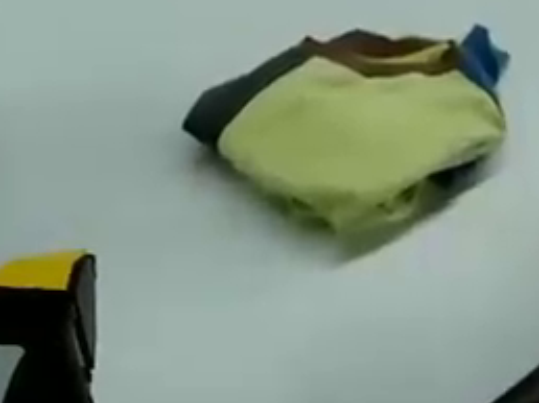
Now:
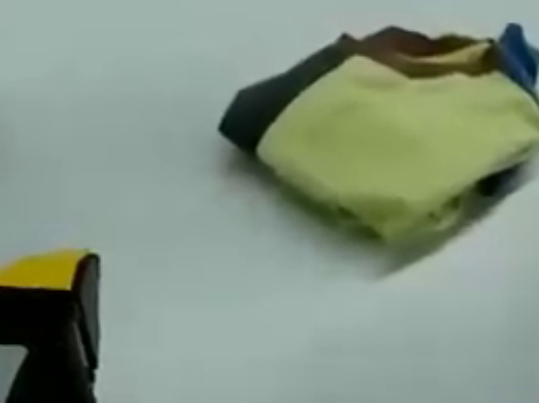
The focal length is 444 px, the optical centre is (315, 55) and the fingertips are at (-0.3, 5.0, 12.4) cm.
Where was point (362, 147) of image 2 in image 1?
[317, 142]
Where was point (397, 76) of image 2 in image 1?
[354, 75]
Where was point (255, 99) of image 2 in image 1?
[220, 98]
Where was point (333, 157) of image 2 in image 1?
[288, 151]
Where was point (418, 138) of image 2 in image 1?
[372, 134]
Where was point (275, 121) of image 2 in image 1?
[235, 118]
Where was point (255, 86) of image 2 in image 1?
[222, 86]
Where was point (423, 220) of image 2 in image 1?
[372, 210]
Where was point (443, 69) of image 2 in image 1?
[401, 69]
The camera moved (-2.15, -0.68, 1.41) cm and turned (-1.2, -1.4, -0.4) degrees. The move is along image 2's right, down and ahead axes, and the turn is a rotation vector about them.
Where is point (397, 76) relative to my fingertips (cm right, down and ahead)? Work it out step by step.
Match in image 1: (354, 75)
Lens distortion: small
Corrected for the turn = (354, 75) rotated by (1.2, 1.4, 0.4) degrees = (365, 66)
Disparity in x = 365 - 397 = -32 px
Pixels from centre = 365 - 315 = 50 px
Depth = (focal length * move right - pixels from centre * move ahead) / disparity = (444 * (-2.15) - 50 * 1.41) / (-32) = (-954.6 - 70.5) / (-32) = -1025.1 / (-32) = 32.0 cm
Right of the camera: about 6.1 cm
Down from the camera: about 1.5 cm
From the fingertips = (right, down, depth) - fingertips = (6.1, 1.5, 32.0) - (-0.3, 5.0, 12.4) = (6.4, -3.5, 19.6) cm
Between the fingers? no
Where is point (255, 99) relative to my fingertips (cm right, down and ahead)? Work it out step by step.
Match in image 1: (220, 98)
Lens distortion: too large to triangulate
Estimated depth: about 30.6 cm
Right of the camera = (x - centre x) * depth / focal length = (255 - 315) * 30.6 / 444 = -4.1 cm
Down from the camera = (y - centre y) * depth / focal length = (99 - 55) * 30.6 / 444 = 3.0 cm
From the fingertips = (right, down, depth) - fingertips = (-4.1, 3.0, 30.6) - (-0.3, 5.0, 12.4) = (-3.8, -2.0, 18.2) cm
Between the fingers? no
